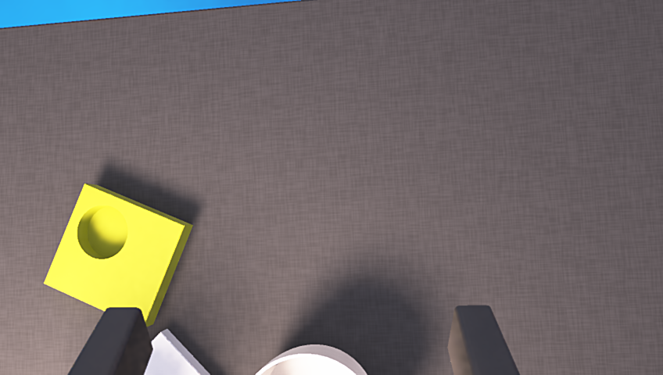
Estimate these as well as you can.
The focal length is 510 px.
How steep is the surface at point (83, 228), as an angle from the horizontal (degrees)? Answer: 90
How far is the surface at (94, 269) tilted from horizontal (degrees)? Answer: 0
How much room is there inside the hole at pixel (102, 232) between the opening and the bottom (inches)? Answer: 0.5
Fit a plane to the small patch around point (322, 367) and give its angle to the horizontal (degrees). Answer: 0
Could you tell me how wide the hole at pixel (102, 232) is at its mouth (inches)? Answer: 1.4
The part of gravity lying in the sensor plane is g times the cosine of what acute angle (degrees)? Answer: 82
